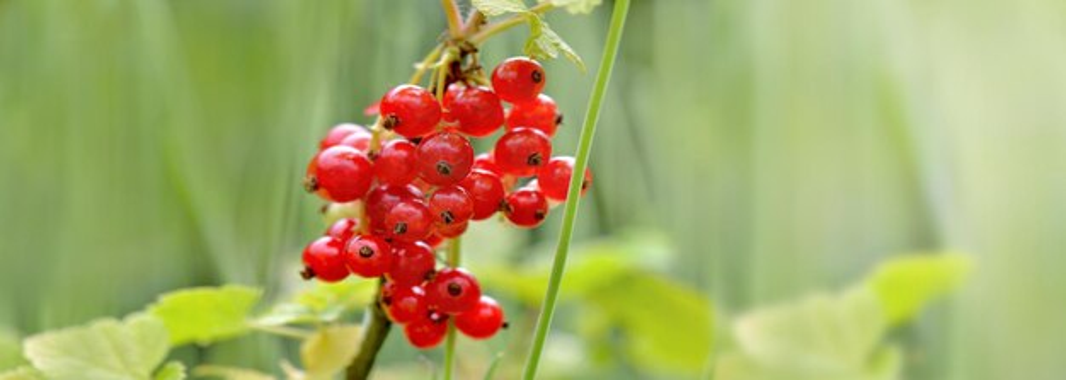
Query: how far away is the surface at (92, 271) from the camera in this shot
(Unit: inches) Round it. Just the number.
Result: 16
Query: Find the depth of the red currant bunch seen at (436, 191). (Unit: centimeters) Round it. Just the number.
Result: 29
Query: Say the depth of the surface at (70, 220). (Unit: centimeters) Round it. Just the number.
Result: 42
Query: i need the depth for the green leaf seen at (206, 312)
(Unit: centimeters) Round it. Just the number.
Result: 33
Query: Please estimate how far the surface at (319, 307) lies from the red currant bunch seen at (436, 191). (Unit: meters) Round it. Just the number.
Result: 0.05
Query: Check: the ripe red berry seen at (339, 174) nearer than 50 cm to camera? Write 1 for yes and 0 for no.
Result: 1
